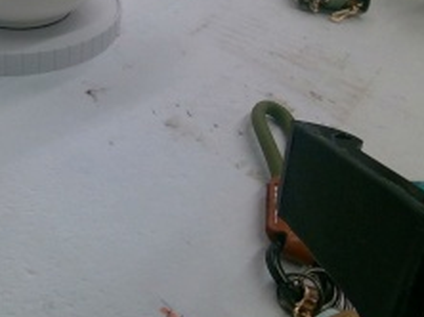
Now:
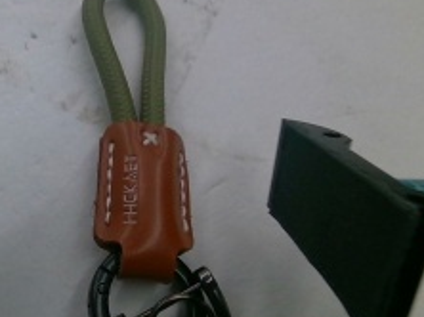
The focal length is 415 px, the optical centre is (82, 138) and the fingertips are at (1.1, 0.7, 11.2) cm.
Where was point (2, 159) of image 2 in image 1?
[202, 185]
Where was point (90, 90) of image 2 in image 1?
[253, 161]
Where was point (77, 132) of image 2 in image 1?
[246, 181]
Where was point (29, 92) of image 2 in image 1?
[215, 154]
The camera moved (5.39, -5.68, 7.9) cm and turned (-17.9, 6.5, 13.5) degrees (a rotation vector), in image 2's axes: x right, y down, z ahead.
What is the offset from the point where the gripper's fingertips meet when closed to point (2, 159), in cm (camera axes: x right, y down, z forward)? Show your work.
Match in image 1: (202, 185)
Lens distortion: small
Corrected for the turn = (202, 185) rotated by (17.9, -6.5, -13.5) degrees = (147, 32)
Shift in x = 147 - 2 = 145 px
Pixels from centre = 147 - 82 = 65 px
Depth = (focal length * move right - pixels from centre * move ahead) / shift = (415 * 5.39 - 65 * 7.9) / 145 = (2236.85 - 513.5) / 145 = 1723.35 / 145 = 11.9 cm
Right of the camera = (x - centre x) * depth / focal length = (2 - 82) * 11.9 / 415 = -2.3 cm
Down from the camera = (y - centre y) * depth / focal length = (159 - 138) * 11.9 / 415 = 0.6 cm
Offset = (right, down, depth) - fingertips = (-2.3, 0.6, 11.9) - (1.1, 0.7, 11.2) = (-3.4, -0.1, 0.7) cm
Between the fingers? maybe
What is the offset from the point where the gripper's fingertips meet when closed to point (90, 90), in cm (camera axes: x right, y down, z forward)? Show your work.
Match in image 1: (253, 161)
Lens distortion: small
Corrected for the turn = (253, 161) rotated by (17.9, -6.5, -13.5) degrees = (192, -4)
Shift in x = 192 - 90 = 102 px
Pixels from centre = 192 - 82 = 110 px
Depth = (focal length * move right - pixels from centre * move ahead) / shift = (415 * 5.39 - 110 * 7.9) / 102 = (2236.85 - 869) / 102 = 1367.85 / 102 = 13.4 cm
Right of the camera = (x - centre x) * depth / focal length = (90 - 82) * 13.4 / 415 = 0.3 cm
Down from the camera = (y - centre y) * depth / focal length = (90 - 138) * 13.4 / 415 = -1.5 cm
Offset = (right, down, depth) - fingertips = (0.3, -1.5, 13.4) - (1.1, 0.7, 11.2) = (-0.8, -2.2, 2.2) cm
Between the fingers? no
